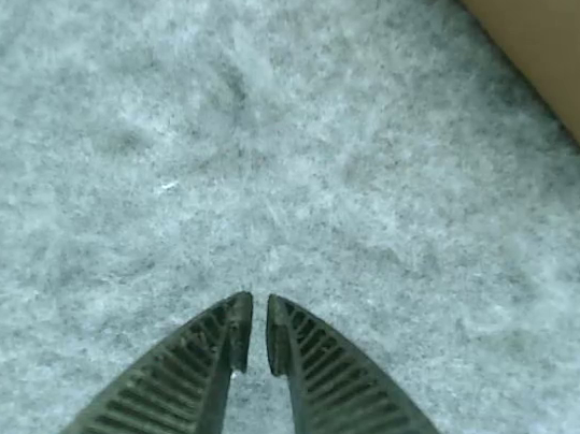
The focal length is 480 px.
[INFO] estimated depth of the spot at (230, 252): 14 cm.
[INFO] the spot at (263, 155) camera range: 15 cm.
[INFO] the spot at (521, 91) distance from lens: 15 cm.
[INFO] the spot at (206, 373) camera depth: 9 cm.
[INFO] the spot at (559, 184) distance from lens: 14 cm.
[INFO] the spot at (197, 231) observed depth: 14 cm.
